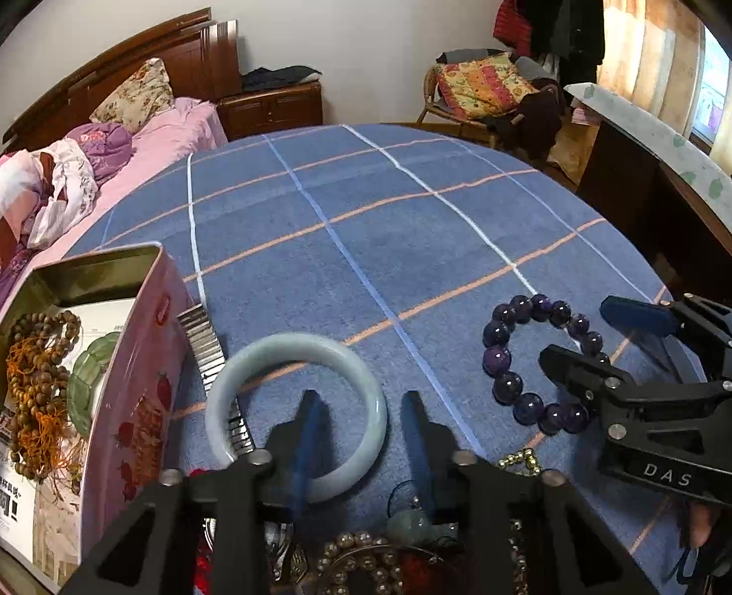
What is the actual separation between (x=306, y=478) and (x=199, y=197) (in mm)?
241

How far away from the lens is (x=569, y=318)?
0.148 metres

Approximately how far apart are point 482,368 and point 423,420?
2.27 inches

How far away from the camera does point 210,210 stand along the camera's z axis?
213 mm

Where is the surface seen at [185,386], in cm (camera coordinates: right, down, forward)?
(-8.8, 4.2, 12.5)

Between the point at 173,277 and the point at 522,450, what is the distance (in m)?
0.181

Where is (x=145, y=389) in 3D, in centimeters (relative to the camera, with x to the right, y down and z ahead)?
(-9.1, 3.6, 9.7)

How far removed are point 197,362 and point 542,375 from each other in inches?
6.79

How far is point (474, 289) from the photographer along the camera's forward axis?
167 mm

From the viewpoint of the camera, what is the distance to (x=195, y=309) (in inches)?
5.12

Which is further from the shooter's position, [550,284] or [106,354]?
[550,284]

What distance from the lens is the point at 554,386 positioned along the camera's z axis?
128 mm

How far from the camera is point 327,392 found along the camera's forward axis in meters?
0.127

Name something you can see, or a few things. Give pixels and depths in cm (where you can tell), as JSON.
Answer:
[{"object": "pink tin", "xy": [124, 400], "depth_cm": 8.2}, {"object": "jade pendant", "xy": [410, 523], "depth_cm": 8.5}, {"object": "metal watch band", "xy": [202, 341]}, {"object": "pale jade bangle", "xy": [376, 415]}, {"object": "brown bead strand", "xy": [40, 375]}, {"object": "bracelet", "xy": [499, 361]}]

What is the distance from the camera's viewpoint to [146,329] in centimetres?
10.4

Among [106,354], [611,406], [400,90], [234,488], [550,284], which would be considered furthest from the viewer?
[400,90]

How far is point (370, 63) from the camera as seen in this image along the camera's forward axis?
1501mm

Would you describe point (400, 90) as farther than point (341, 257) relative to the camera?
Yes
